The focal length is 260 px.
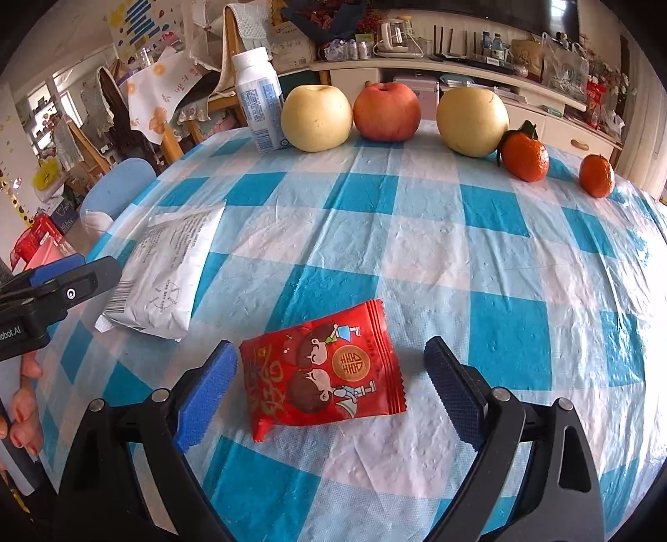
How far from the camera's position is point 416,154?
0.757ft

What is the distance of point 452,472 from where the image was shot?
7.7cm

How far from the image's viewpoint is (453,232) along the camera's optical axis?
161mm

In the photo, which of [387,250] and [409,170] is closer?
[387,250]

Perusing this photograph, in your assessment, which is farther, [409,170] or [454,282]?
[409,170]

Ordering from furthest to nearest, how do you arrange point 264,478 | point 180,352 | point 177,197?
1. point 177,197
2. point 180,352
3. point 264,478

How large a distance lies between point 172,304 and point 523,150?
31.5 centimetres

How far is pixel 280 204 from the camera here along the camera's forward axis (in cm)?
20.9

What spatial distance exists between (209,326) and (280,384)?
7.4 centimetres

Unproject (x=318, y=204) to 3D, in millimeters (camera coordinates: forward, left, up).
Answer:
(200, 9, 54)

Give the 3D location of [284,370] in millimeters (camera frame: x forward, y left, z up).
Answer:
(100, 19, -41)

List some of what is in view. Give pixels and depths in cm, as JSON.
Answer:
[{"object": "red packet", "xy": [323, 373], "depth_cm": 9.7}, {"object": "bottle", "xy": [257, 98], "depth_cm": 22.8}]

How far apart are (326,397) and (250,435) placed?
1.96 inches

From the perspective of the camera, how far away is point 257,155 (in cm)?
28.7

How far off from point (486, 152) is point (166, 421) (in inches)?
11.95

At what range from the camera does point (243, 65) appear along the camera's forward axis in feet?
0.653

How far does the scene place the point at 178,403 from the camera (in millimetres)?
65

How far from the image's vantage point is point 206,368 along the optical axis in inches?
3.40
